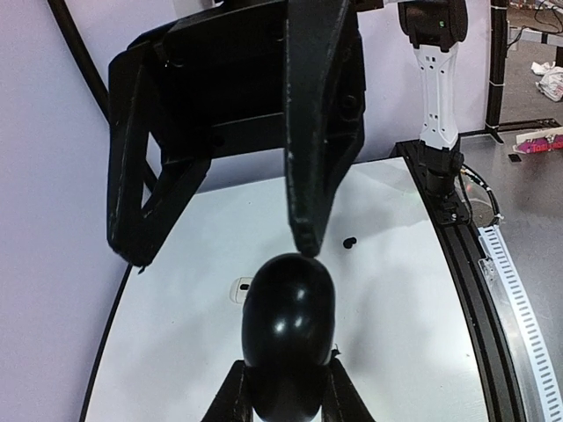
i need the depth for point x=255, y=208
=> 722 millimetres
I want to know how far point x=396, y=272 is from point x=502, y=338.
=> 223 millimetres
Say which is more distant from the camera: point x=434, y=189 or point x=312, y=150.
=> point x=434, y=189
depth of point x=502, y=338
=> 344 millimetres
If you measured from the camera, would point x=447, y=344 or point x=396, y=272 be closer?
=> point x=447, y=344
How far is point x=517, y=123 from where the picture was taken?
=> 665 millimetres
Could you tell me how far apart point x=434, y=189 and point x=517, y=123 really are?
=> 461 millimetres
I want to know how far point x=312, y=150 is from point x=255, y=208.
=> 655 millimetres
